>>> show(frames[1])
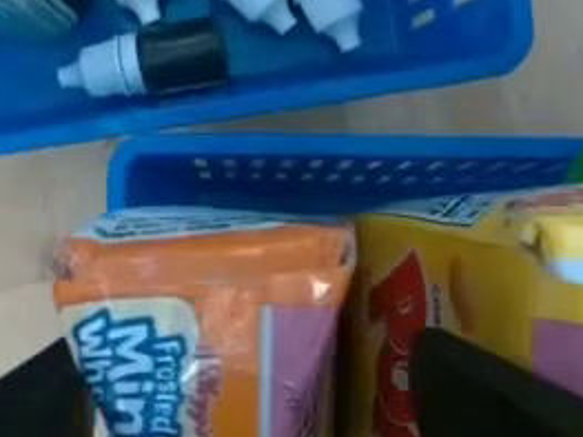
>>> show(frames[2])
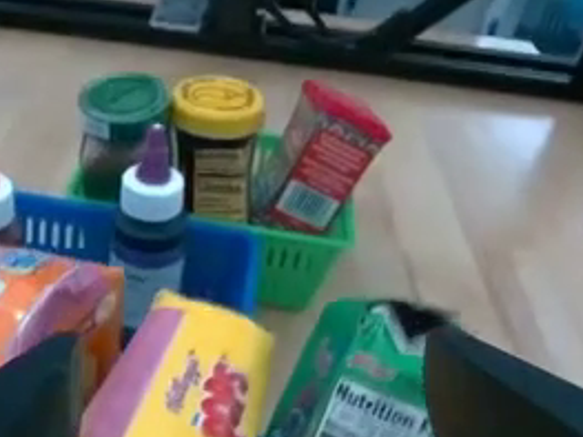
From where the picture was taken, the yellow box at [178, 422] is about 0.161 m away.
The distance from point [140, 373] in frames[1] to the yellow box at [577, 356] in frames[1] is 0.053 m.
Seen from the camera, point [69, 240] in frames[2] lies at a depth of 0.353 m.
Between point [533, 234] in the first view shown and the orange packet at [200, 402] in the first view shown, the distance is 0.047 m.
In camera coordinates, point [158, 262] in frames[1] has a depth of 0.086 m.
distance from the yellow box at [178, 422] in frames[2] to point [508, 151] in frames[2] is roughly 0.520 m
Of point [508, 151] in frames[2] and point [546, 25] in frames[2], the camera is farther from point [546, 25] in frames[2].
